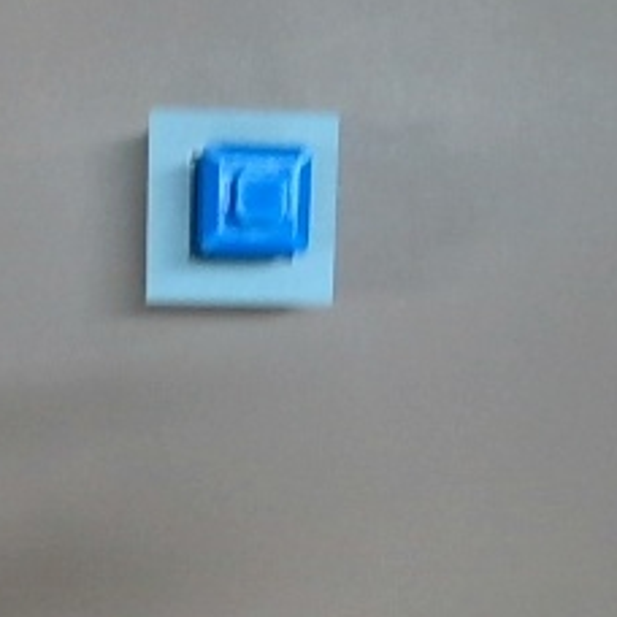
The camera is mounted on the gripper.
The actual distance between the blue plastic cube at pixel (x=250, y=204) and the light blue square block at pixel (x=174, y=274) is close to 57 millimetres.
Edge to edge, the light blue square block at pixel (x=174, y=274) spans 89 millimetres.
